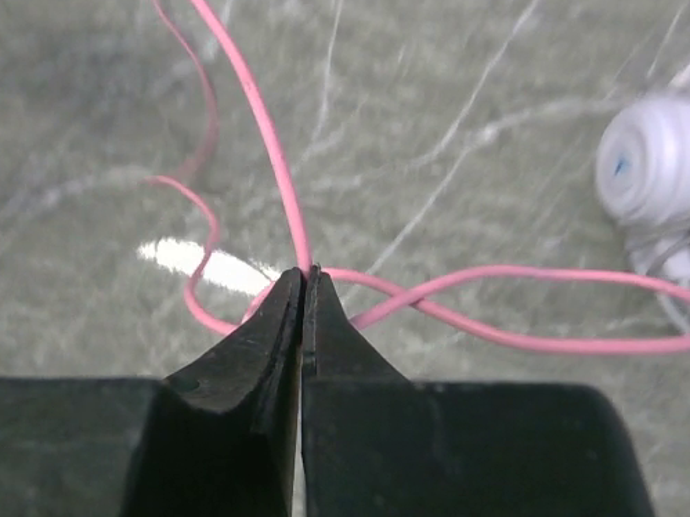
please estimate depth for the white-grey headphones
[centimeters]
Answer:
Around 34.2 centimeters
Could you work out how far sideways the hand has to go to line up with the white-grey headphones, in centimeters?
Answer:
21.9 centimeters right
